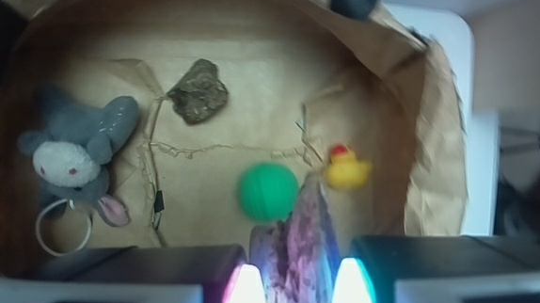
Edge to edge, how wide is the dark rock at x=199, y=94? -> 1.3 inches
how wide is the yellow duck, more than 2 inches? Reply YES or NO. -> NO
